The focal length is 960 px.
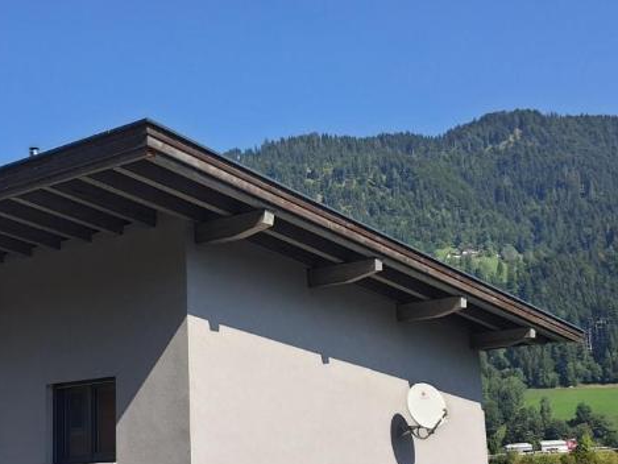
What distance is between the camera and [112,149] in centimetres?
977

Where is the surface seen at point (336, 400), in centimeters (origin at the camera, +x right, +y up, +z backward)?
(39, -239, -1368)

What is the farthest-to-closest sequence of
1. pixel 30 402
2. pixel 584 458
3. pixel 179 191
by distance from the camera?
pixel 584 458 > pixel 30 402 > pixel 179 191

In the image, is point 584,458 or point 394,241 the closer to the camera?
point 394,241

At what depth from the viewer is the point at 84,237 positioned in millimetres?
12517

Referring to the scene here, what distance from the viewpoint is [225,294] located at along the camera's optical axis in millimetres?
11993

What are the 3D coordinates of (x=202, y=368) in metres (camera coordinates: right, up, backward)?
(-1.27, -1.63, -11.41)

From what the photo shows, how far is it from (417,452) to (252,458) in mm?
4334

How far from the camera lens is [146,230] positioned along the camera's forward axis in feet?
38.9

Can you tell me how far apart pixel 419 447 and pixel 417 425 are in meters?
0.99

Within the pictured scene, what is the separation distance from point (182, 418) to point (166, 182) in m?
2.76

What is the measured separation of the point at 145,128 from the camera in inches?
376

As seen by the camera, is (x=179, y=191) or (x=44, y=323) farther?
(x=44, y=323)

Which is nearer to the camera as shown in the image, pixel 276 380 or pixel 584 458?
pixel 276 380

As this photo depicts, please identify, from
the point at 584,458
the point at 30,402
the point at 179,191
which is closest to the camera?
the point at 179,191

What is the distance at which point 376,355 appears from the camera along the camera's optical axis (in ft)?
48.6

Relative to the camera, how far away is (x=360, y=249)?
42.3ft

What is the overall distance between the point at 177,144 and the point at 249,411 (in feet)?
12.7

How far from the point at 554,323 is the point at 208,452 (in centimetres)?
858

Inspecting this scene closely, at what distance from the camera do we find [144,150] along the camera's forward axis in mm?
9547

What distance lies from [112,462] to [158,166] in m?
3.95

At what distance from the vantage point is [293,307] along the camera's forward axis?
13160 millimetres

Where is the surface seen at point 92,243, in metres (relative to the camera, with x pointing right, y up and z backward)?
(-2.81, -0.15, -12.47)
